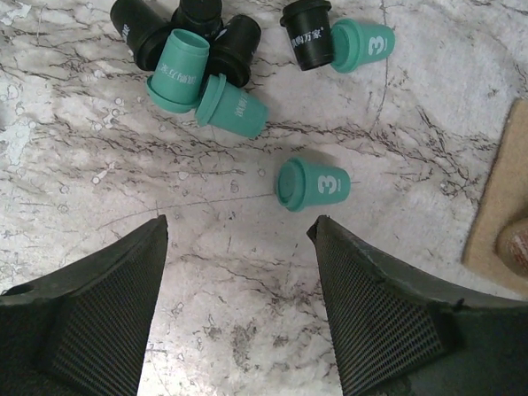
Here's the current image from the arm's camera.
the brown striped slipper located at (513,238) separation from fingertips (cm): 23.8
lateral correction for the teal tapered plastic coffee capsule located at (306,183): right
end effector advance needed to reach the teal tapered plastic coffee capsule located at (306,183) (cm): 5.8
